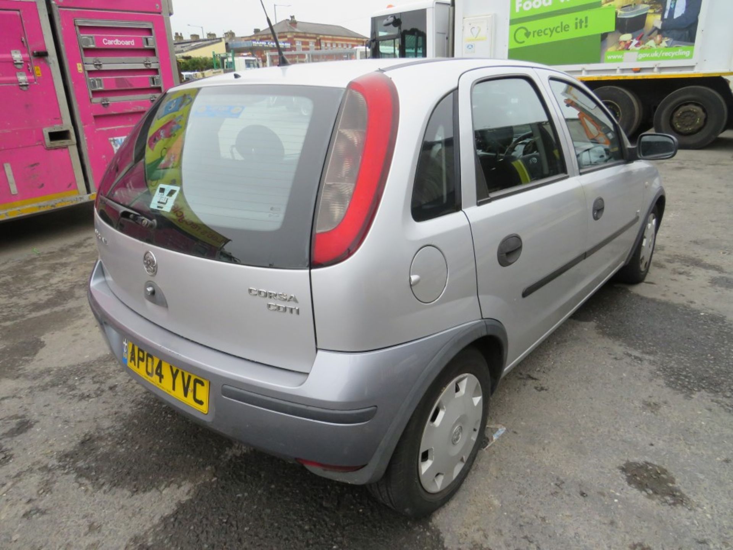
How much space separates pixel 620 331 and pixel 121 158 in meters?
3.05

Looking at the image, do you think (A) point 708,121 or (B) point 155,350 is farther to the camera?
(A) point 708,121

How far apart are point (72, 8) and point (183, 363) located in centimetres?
540

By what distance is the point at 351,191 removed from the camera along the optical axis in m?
1.51

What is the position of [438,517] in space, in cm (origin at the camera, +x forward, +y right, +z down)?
(195, 27, 92)

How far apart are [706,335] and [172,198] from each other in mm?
3234

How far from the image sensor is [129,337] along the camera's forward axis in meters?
2.01

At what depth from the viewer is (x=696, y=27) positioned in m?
8.55

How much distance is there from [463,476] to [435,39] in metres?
11.2

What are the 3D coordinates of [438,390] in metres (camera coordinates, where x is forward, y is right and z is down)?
(1.76, 0.24, 0.40)

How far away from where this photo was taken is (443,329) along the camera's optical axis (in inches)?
67.6

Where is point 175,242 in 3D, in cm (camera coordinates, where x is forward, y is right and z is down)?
(177, -66, -11)

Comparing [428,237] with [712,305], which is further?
[712,305]

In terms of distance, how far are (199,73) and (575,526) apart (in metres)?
29.7

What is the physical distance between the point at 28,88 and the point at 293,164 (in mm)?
5031

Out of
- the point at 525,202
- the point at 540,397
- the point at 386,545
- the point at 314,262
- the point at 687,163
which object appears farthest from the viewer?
the point at 687,163

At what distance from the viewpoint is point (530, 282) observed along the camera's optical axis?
223 cm

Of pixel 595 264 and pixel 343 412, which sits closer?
pixel 343 412

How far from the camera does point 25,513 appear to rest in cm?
199

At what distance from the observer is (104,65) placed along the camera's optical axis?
582cm

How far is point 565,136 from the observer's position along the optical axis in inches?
102

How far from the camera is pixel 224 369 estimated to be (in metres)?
1.68

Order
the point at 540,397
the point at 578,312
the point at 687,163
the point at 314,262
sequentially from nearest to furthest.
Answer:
the point at 314,262, the point at 540,397, the point at 578,312, the point at 687,163
